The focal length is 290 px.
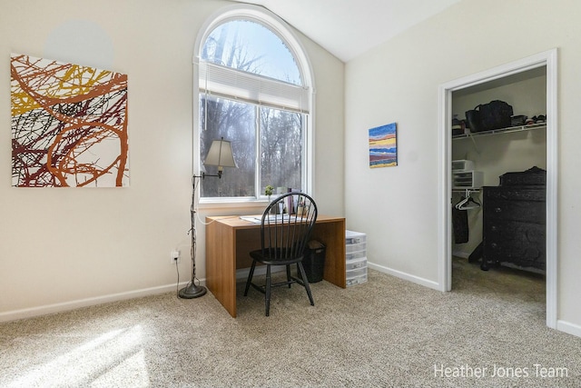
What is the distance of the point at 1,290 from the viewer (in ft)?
6.99

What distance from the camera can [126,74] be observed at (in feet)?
8.27

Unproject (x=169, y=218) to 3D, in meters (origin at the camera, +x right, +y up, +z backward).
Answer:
(-1.15, -0.23, -2.75)

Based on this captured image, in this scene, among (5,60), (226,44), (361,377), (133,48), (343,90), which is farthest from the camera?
(343,90)

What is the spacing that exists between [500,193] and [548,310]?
1601mm

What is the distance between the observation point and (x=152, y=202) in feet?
8.72

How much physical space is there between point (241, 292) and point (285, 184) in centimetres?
137

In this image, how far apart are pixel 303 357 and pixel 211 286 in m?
1.32

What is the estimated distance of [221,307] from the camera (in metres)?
2.39

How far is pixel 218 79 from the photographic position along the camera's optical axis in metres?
3.00

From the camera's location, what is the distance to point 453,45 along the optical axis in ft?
8.70

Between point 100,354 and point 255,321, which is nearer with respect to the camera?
point 100,354

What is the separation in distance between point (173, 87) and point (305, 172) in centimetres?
175

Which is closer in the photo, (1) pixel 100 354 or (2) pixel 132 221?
(1) pixel 100 354

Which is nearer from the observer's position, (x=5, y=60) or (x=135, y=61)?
(x=5, y=60)

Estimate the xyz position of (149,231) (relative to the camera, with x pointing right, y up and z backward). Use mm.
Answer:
(-1288, -340, -2650)

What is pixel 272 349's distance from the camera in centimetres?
177

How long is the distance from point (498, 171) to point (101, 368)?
443 centimetres

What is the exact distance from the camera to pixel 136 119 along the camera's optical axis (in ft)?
8.43

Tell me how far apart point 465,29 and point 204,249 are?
315 centimetres

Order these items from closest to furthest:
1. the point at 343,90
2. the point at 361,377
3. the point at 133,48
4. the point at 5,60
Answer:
the point at 361,377
the point at 5,60
the point at 133,48
the point at 343,90

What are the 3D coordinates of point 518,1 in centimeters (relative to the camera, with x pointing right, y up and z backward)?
(174, 147, -222)

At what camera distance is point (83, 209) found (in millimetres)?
2383
